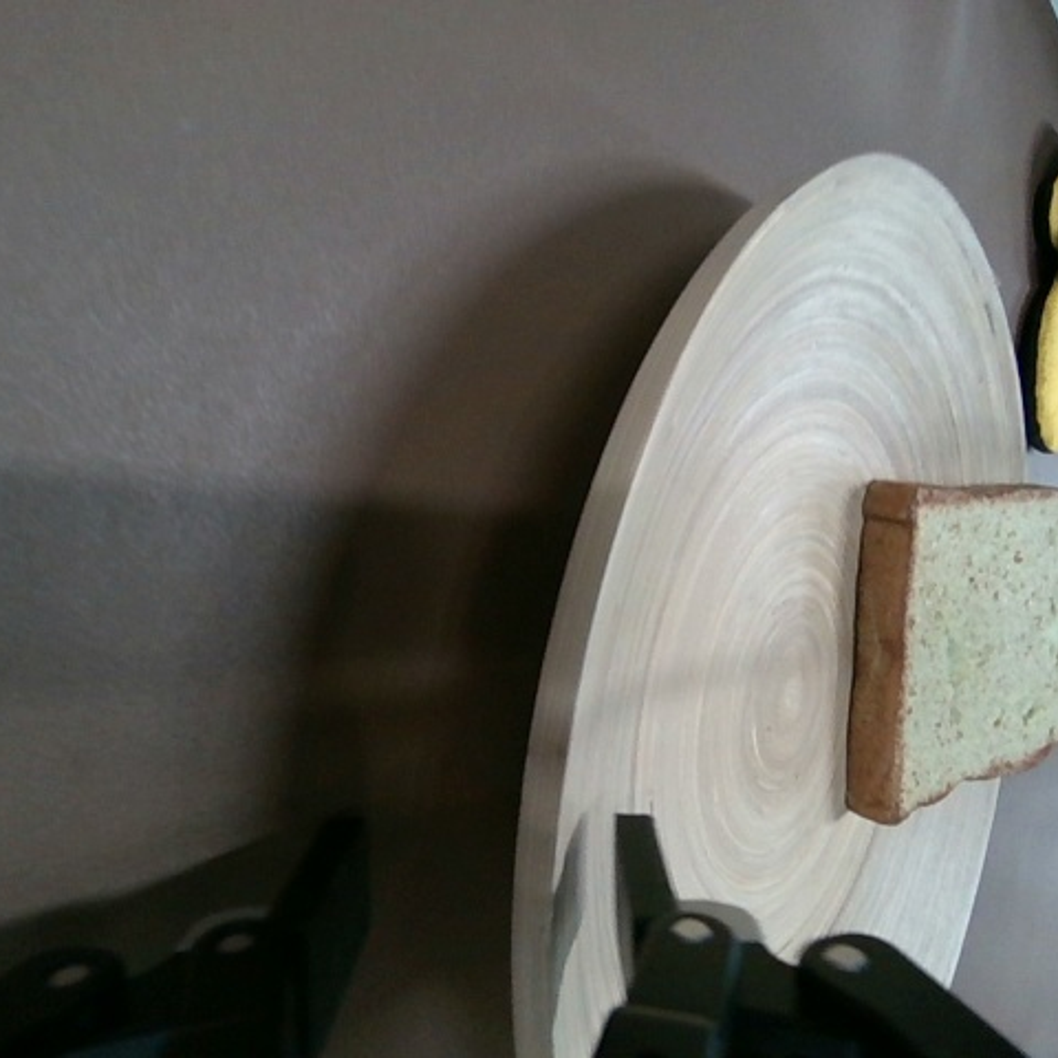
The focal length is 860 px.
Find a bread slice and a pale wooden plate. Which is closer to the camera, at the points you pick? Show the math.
Bread slice: at (986, 583), depth ≈ 30.1 cm
Pale wooden plate: at (834, 353), depth ≈ 23.6 cm
Depths: 23.6 < 30.1
Answer: pale wooden plate
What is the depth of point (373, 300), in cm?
14.8
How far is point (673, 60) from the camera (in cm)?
20.9
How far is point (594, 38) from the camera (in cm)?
18.6
